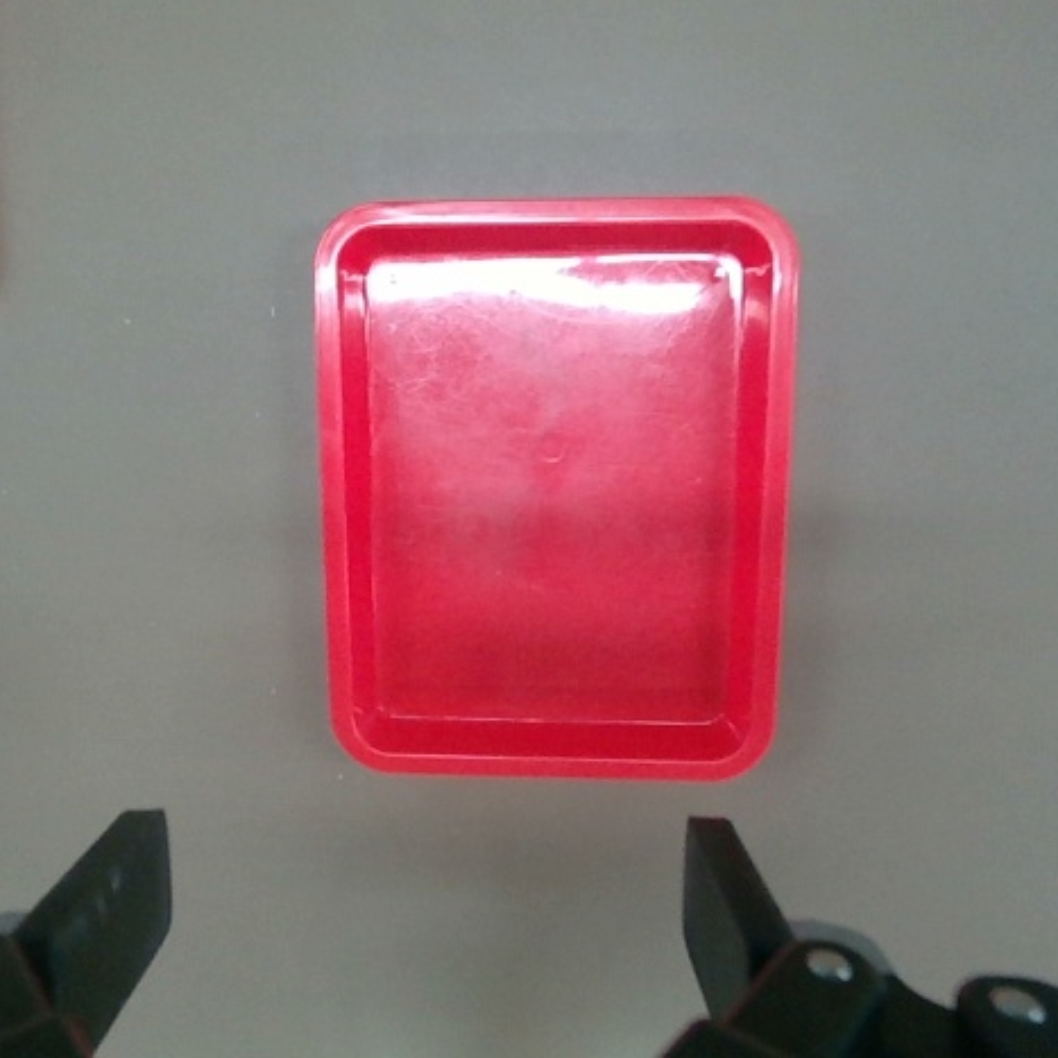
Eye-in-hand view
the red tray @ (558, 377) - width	26.1 centimeters
